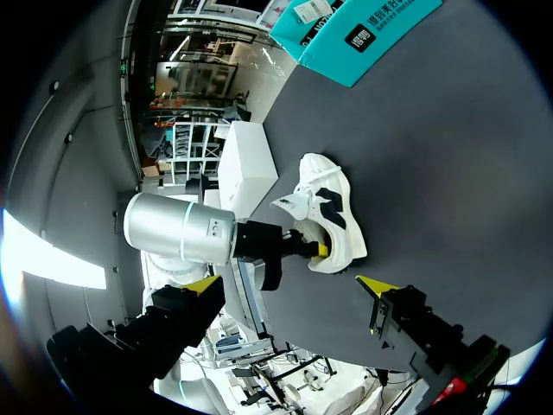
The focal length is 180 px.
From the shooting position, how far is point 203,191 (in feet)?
11.30

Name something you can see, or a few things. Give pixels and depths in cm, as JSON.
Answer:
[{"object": "shoe", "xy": [333, 216], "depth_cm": 35.4}]

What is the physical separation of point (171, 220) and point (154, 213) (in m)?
0.03

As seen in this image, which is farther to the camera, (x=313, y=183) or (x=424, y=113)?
(x=313, y=183)

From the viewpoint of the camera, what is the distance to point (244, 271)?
4.053 ft

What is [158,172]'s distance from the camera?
12.947 ft

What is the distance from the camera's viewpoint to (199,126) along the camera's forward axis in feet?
10.56

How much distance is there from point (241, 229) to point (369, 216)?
254 millimetres

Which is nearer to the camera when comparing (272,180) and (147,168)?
(272,180)

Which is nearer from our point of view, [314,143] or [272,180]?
[314,143]

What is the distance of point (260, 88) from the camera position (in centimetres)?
258.8

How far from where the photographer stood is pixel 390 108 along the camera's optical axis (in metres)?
0.28

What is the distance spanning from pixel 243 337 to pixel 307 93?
2.88m

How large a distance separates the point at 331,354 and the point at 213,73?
592.7 centimetres

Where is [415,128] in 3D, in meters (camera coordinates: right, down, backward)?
(0.225, -0.151, -0.242)

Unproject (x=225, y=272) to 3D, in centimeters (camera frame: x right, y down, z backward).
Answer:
(-66.0, 62.3, -173.1)

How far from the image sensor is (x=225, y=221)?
0.27 metres

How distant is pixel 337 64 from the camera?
27.4 centimetres
